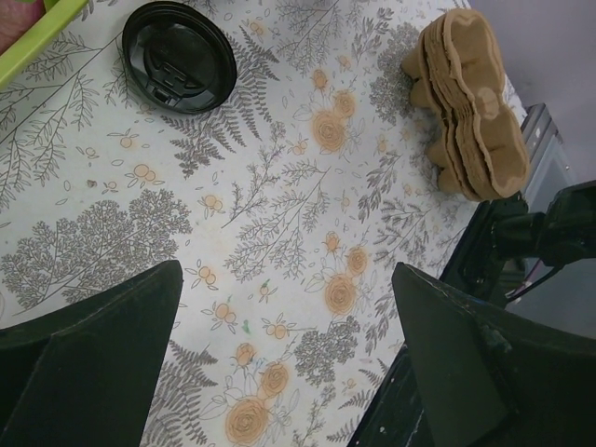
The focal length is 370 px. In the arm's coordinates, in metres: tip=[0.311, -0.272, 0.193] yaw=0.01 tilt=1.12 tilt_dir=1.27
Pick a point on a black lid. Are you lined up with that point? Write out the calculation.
Black lid: pixel (179, 56)
Where the gripper would land if lowered vertically: (175, 277)
Error right in the image ≈ -0.010 m
Error up in the image ≈ 0.182 m
Image right, in the arm's axes = (cos(yaw), sin(yaw)) = (cos(0.01), sin(0.01)) = (1.000, 0.010)
Image up, in the arm's axes = (-sin(yaw), cos(yaw)) = (-0.010, 1.000)
Move = error right · image right + error up · image up = -0.010 · (1.000, 0.010) + 0.182 · (-0.010, 1.000) = (-0.012, 0.182) m
New position = tip + move = (0.311, -0.272) + (-0.012, 0.182) = (0.299, -0.090) m
Length of the move = √((-0.012)² + 0.182²) = 0.182 m
Lined up (within 0.02 m)? 0.182 ≥ 0.02, so no
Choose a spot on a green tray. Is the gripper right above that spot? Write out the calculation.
Green tray: pixel (20, 48)
Where the gripper would land if lowered vertically: (175, 277)
Error right in the image ≈ -0.106 m
Error up in the image ≈ 0.112 m
Image right, in the arm's axes = (cos(yaw), sin(yaw)) = (cos(0.01), sin(0.01)) = (1.000, 0.010)
Image up, in the arm's axes = (-sin(yaw), cos(yaw)) = (-0.010, 1.000)
Move = error right · image right + error up · image up = -0.106 · (1.000, 0.010) + 0.112 · (-0.010, 1.000) = (-0.107, 0.111) m
New position = tip + move = (0.311, -0.272) + (-0.107, 0.111) = (0.204, -0.161) m
Length of the move = √((-0.107)² + 0.111²) = 0.154 m
Lined up (within 0.02 m)? 0.154 ≥ 0.02, so no
